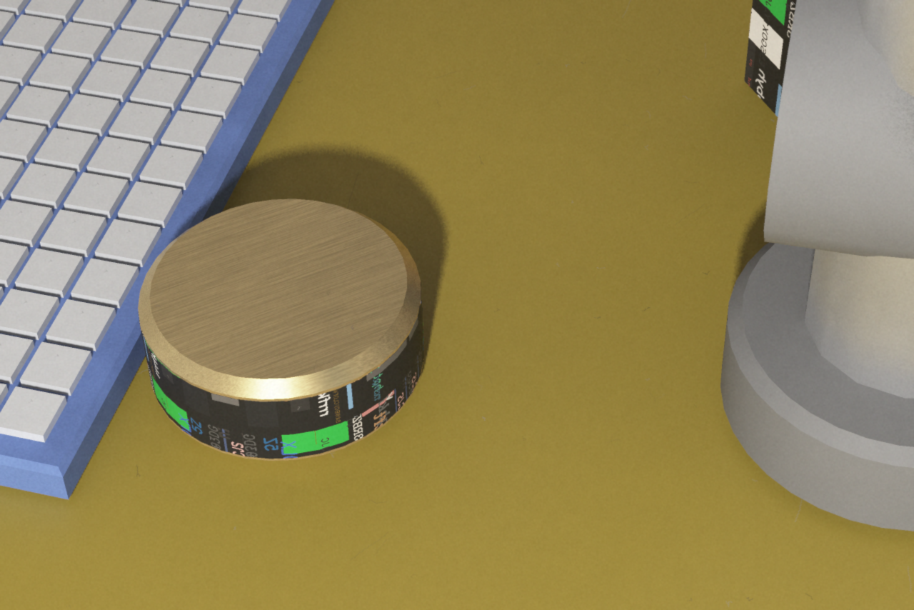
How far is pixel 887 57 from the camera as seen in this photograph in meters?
0.473

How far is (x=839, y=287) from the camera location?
534 mm

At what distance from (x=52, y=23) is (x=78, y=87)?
37mm

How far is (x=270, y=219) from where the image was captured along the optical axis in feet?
1.974

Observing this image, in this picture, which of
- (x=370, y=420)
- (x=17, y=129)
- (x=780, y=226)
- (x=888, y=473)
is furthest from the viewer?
(x=17, y=129)

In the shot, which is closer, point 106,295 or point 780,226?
point 780,226

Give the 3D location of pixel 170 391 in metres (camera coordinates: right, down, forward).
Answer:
(-0.084, 0.025, 0.572)

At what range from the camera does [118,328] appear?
1.966 ft

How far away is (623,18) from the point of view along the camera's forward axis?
0.729 metres

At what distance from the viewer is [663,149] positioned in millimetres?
675

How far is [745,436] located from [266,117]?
216 mm

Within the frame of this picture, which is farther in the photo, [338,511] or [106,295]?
[106,295]

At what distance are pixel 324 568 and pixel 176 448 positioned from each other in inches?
2.57

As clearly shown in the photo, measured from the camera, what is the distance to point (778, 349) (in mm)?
558

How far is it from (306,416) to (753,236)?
0.173 m

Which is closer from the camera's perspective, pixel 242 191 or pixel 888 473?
pixel 888 473

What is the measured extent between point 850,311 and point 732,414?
0.057 m

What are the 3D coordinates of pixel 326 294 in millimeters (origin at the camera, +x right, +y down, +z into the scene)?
(-39, -3, 578)

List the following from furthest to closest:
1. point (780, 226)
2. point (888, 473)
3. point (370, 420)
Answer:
point (370, 420)
point (888, 473)
point (780, 226)

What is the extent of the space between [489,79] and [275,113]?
0.257ft

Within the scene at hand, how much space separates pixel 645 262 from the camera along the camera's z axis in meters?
0.635

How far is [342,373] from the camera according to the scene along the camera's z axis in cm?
55.7

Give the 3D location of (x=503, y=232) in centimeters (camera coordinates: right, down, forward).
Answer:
(1.6, -2.4, 64.7)
